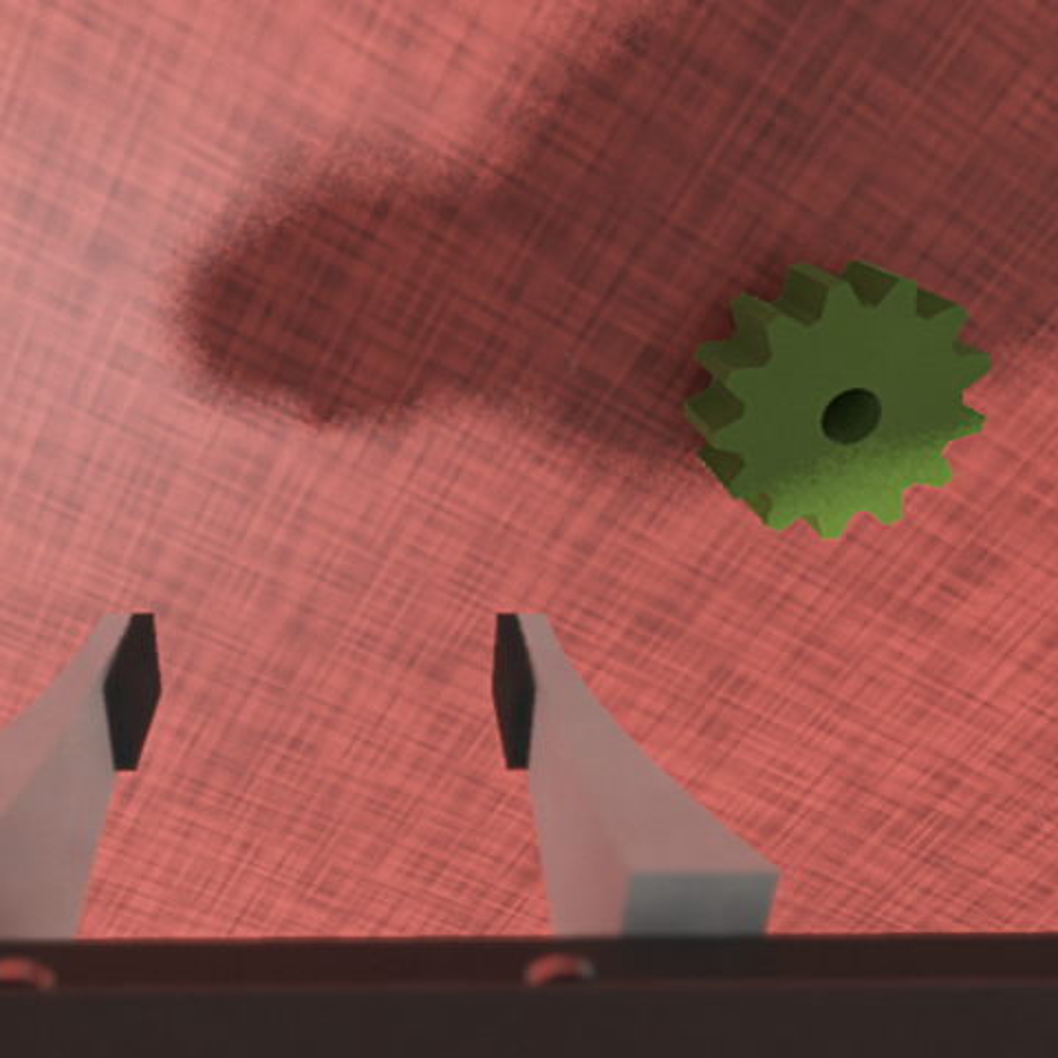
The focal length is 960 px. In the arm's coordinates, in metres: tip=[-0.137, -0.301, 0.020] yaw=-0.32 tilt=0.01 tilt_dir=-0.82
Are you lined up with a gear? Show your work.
Gear: at (858, 424)
Spot straight below the gripper: (336, 463)
Offset right in the image ~ 0.084 m
Offset up in the image ~ 0.012 m
Image right, in the arm's axes = (cos(yaw), sin(yaw)) = (cos(-0.32), sin(-0.32)) = (0.949, -0.315)
Image up, in the arm's axes = (-sin(yaw), cos(yaw)) = (0.315, 0.949)
Move = offset right * image right + offset up * image up = 0.084 * (0.949, -0.315) + 0.012 * (0.315, 0.949) = (0.083, -0.015) m
Goal = tip + move = (-0.137, -0.301) + (0.083, -0.015) = (-0.054, -0.316) m
Length of the move = sqrt(0.083**2 + (-0.015)**2) = 0.084 m
Lined up (within 0.02 m)? 0.084 >= 0.02, so no
